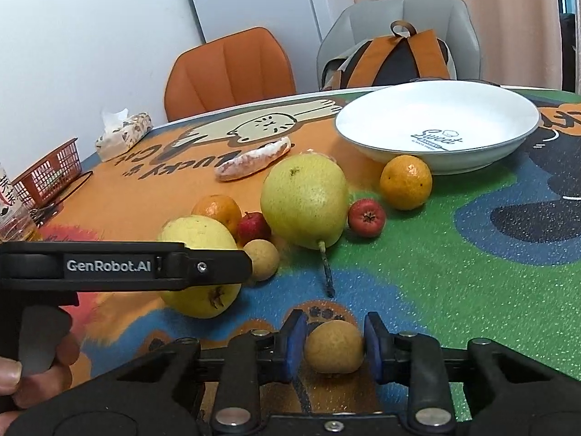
(1) Jaw opening for the orange near (406, 183)? Measure in cm. Number only.
Solution: 3.8
(2) Judging from the image, how far is the small tan round fruit near (335, 346) from the white bowl near (460, 127)? Measure in cm. Number only.
Solution: 29.7
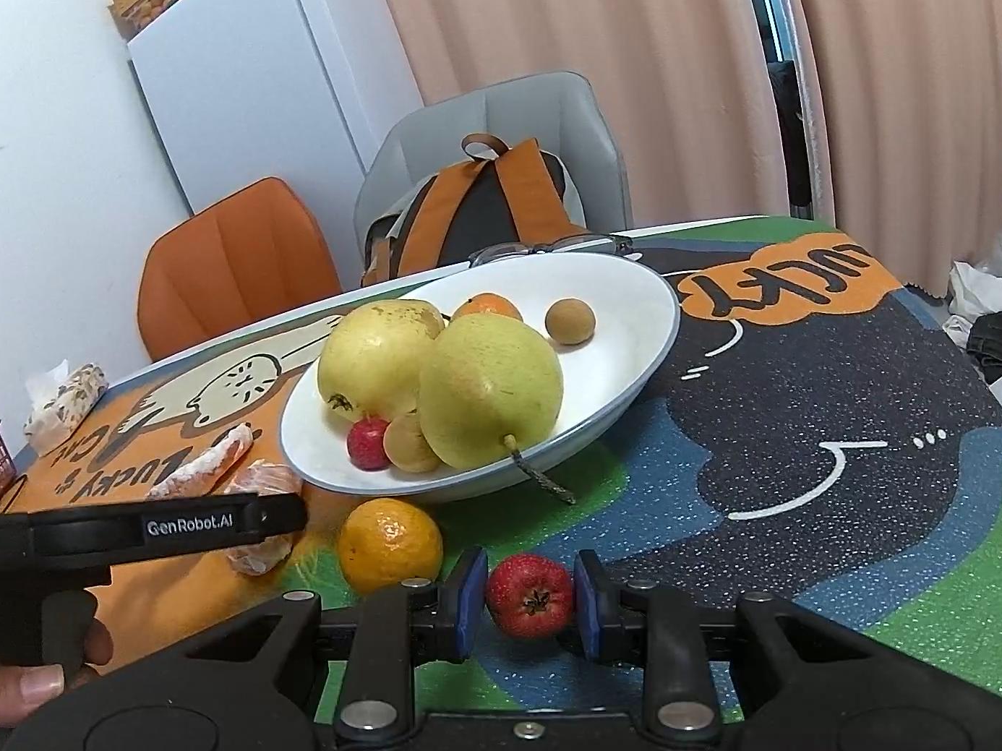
(3) Jaw opening for the small brown longan-like fruit near (571, 319)? Measure in cm. Number only.
Solution: 2.7
(4) Judging from the image, how far is the white bowl near (631, 300) from the small brown longan-like fruit near (571, 319)? Measure in cm. Number only.
Solution: 3.4
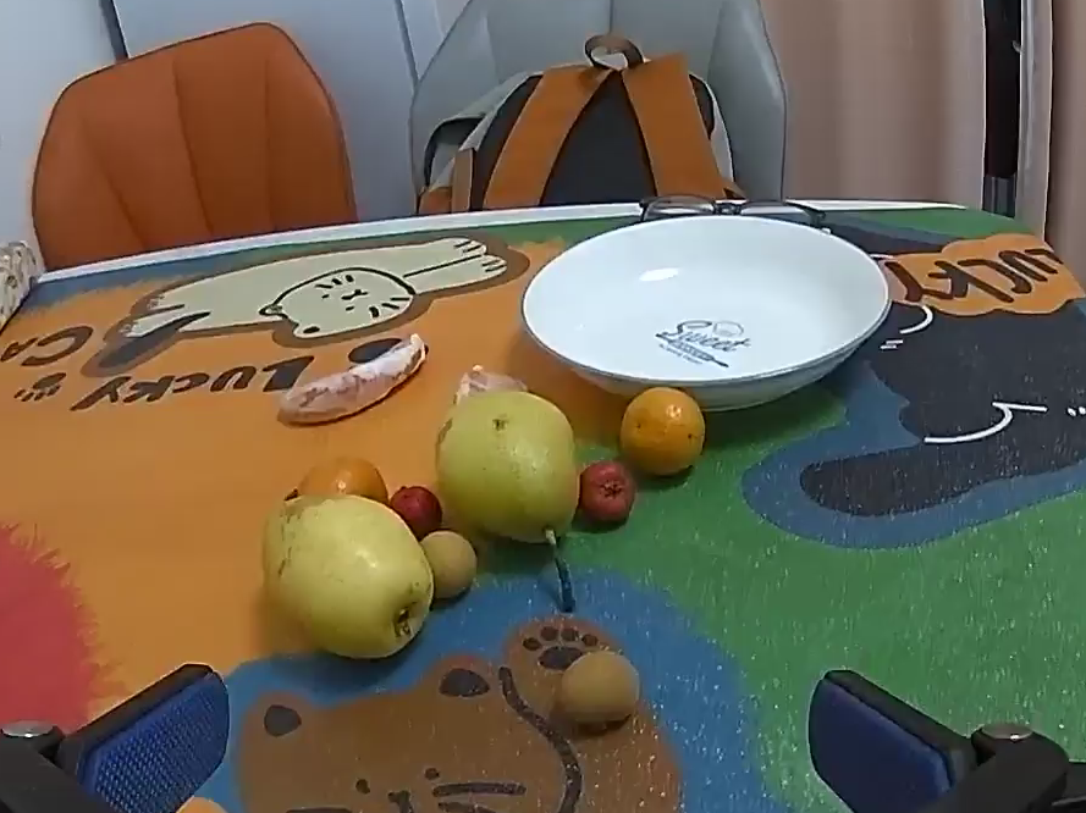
(5) Judging from the image, how far is the orange near (660, 440) from the white bowl near (734, 313)? Measure in cm. Number only.
Solution: 16.3
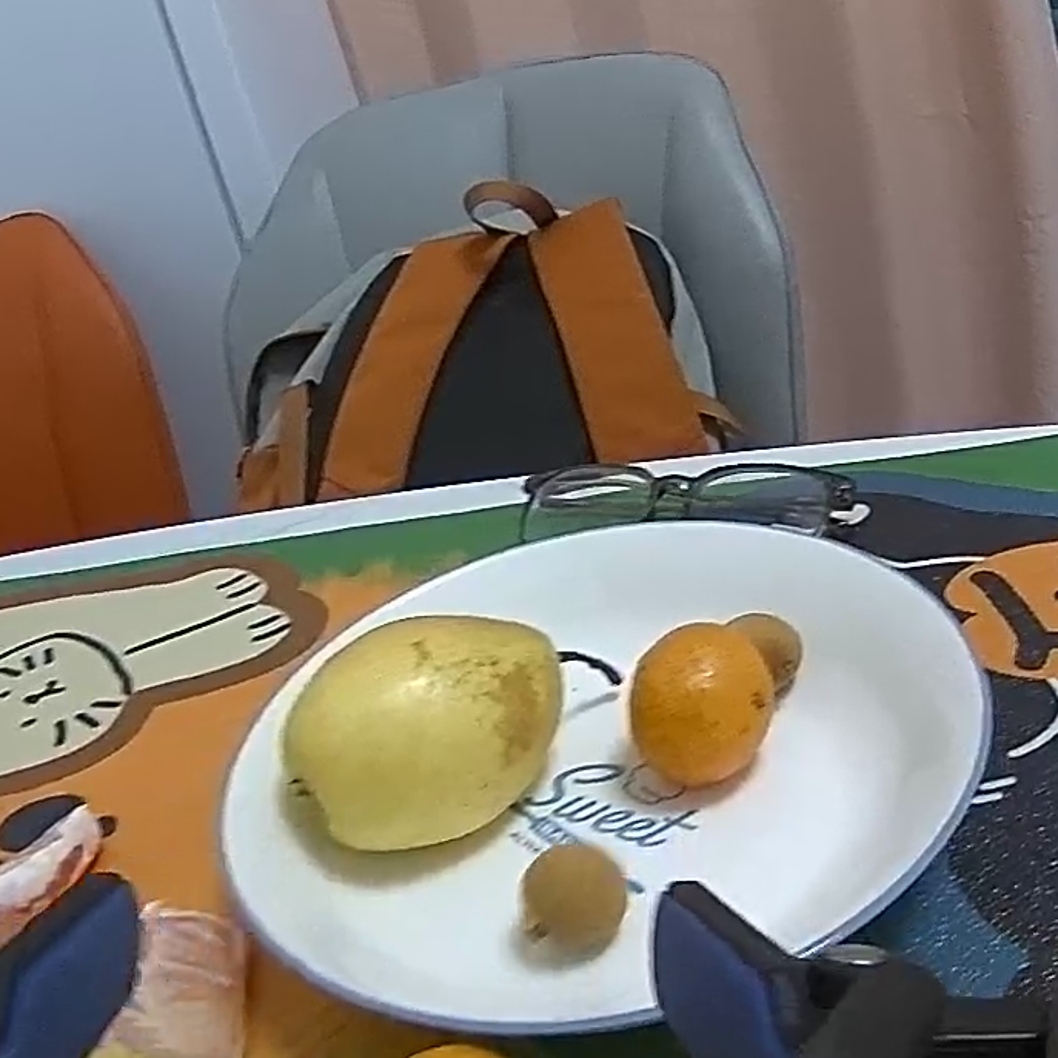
(6) Judging from the image, how far is the backpack near (496, 351) from the yellow pear near (419, 726)? Measure in cm. Number only.
Solution: 51.5
